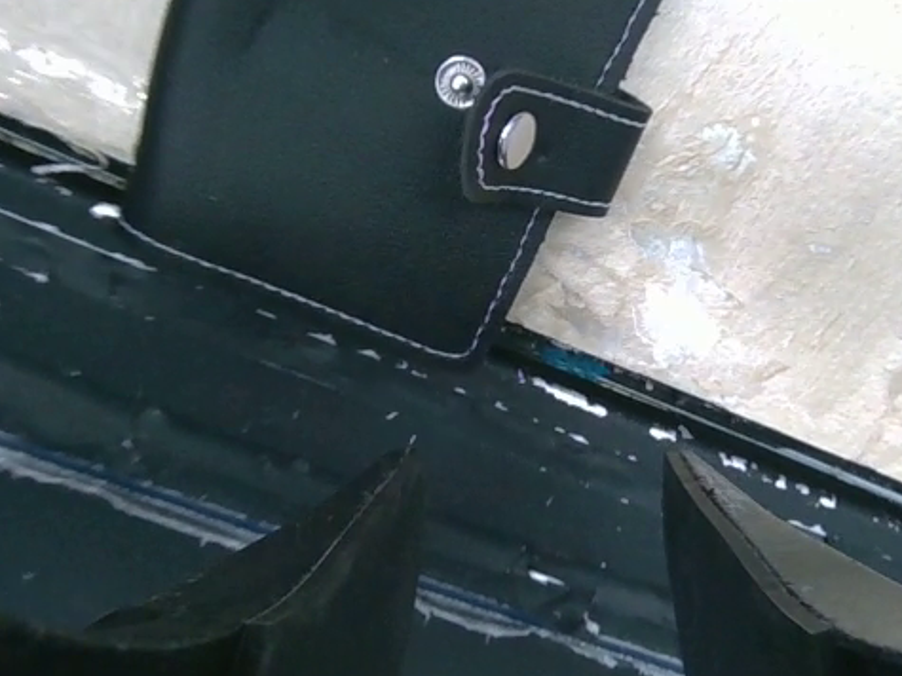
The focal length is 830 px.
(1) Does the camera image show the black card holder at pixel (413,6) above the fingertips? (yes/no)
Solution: Yes
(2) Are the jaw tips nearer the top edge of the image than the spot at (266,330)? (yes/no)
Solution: No
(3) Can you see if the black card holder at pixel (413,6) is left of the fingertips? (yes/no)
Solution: Yes
